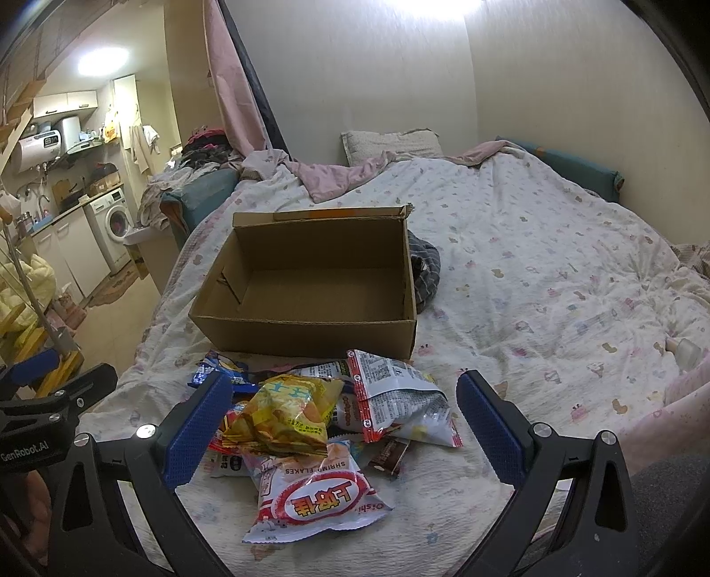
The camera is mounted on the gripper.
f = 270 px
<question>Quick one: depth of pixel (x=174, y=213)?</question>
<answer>22.7 in</answer>
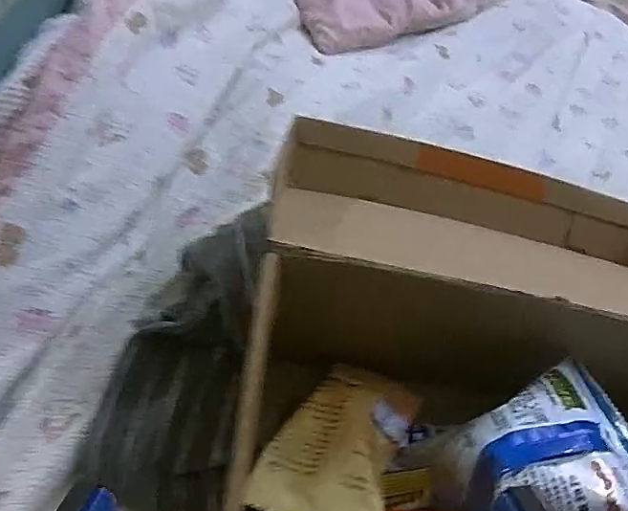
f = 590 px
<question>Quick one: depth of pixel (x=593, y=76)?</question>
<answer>29.3 in</answer>
